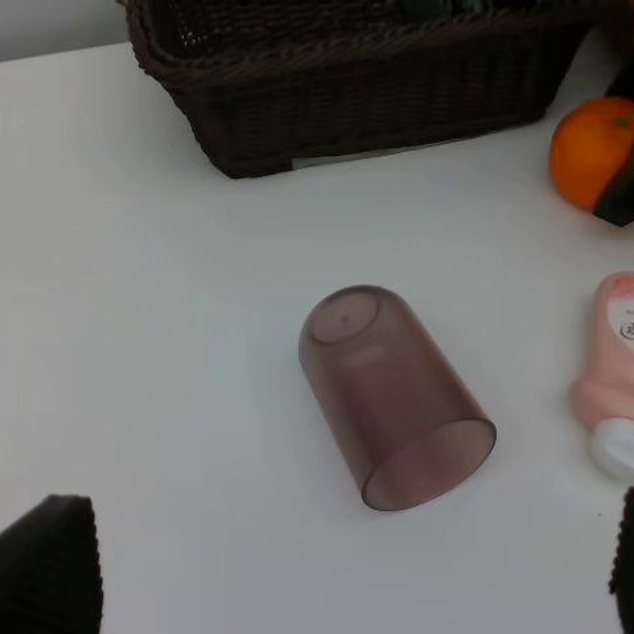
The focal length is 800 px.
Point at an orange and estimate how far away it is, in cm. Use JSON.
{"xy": [595, 141], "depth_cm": 44.4}
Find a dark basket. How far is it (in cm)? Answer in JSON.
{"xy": [278, 82], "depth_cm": 43.8}
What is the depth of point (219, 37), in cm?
56.3
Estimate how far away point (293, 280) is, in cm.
44.8
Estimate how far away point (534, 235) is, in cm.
46.4
